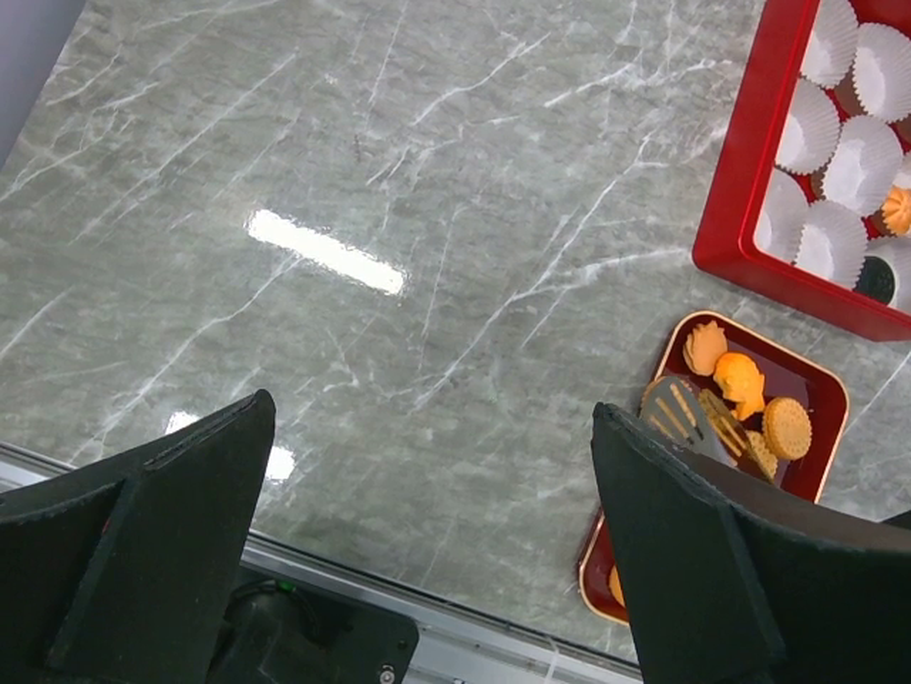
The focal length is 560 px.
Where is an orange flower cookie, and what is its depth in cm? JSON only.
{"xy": [738, 376], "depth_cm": 41.8}
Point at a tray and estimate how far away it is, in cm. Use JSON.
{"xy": [792, 376], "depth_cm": 45.0}
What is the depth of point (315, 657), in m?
0.27
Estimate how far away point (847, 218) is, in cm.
43.9
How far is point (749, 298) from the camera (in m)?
0.45
